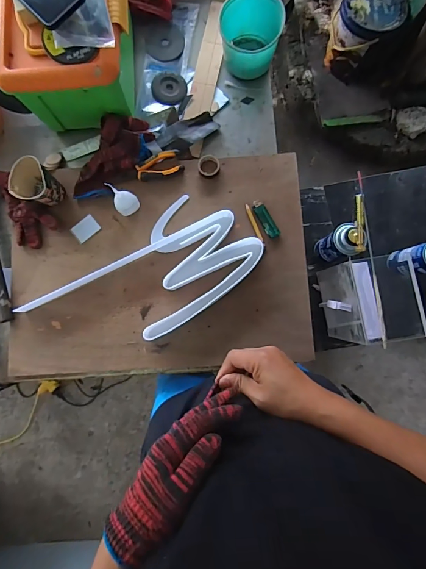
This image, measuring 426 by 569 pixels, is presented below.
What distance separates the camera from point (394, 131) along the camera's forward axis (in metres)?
1.338

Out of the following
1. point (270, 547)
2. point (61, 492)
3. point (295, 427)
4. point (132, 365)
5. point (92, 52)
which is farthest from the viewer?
point (61, 492)

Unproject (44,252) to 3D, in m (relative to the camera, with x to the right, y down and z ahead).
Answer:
(-0.347, -0.068, 0.702)

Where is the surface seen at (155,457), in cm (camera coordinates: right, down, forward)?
(-6.0, 17.6, 36.4)

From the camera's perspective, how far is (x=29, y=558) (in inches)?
49.13

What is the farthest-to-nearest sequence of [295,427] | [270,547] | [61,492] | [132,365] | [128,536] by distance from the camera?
[61,492] > [132,365] > [295,427] > [128,536] > [270,547]

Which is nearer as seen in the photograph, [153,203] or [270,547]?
[270,547]

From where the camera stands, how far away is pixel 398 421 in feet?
4.525

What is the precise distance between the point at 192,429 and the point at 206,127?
0.589 metres

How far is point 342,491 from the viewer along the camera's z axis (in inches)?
11.68

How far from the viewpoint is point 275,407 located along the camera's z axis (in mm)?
432

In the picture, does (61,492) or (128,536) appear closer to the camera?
(128,536)

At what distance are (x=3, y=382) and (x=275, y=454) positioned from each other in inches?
23.34

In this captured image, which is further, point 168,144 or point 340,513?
point 168,144

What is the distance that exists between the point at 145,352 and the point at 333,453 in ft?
1.365

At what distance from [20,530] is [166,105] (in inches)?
60.36

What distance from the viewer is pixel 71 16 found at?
1.731ft

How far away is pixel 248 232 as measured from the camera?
69.4 cm

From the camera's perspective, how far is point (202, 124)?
71.2cm

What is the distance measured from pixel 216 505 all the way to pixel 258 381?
0.534 ft

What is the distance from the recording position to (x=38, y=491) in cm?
136.4

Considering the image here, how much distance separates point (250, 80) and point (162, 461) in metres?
0.732

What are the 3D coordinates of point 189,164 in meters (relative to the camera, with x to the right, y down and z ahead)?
(-0.048, -0.247, 0.695)
